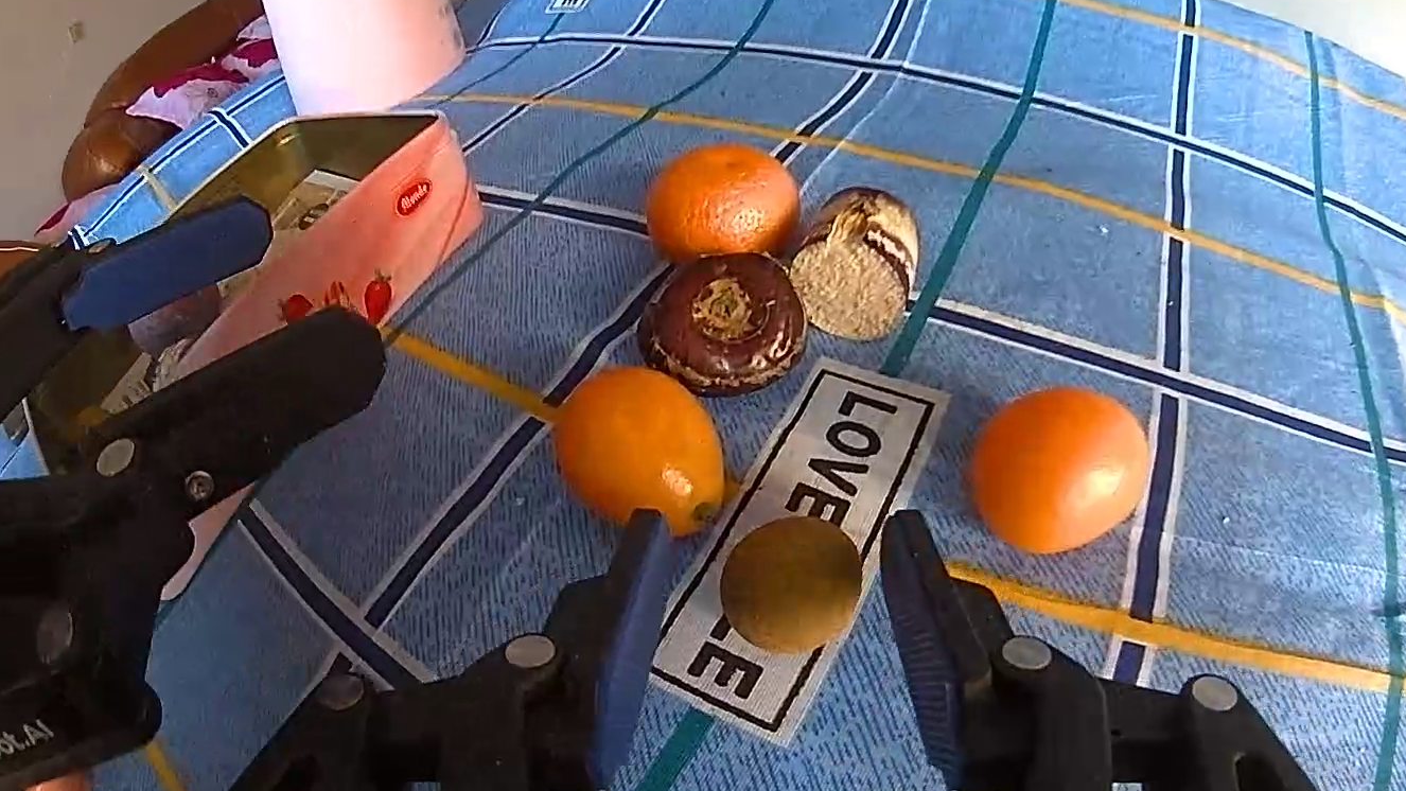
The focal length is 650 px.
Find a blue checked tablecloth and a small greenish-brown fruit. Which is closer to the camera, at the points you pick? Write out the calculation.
Blue checked tablecloth: at (1136, 139), depth ≈ 25.4 cm
Small greenish-brown fruit: at (791, 584), depth ≈ 11.4 cm
Comparison: 11.4 < 25.4
Closer: small greenish-brown fruit
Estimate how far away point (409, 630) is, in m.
0.126
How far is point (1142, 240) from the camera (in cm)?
20.6
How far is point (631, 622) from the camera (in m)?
0.083
